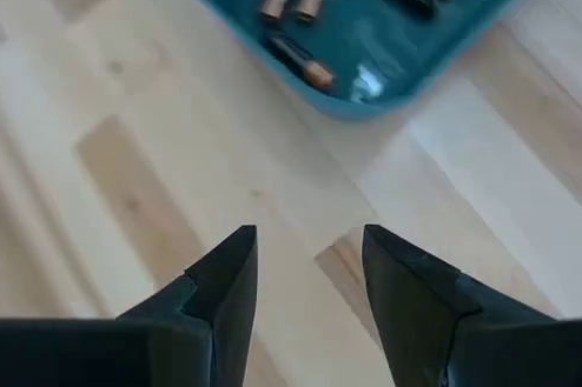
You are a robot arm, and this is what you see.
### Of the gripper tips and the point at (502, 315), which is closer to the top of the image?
the gripper tips

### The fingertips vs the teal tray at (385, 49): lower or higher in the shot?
lower

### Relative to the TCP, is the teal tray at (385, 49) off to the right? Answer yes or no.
yes

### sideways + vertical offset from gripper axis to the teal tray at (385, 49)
5.6 cm right and 4.9 cm up

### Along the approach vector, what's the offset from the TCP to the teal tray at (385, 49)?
13.9 cm

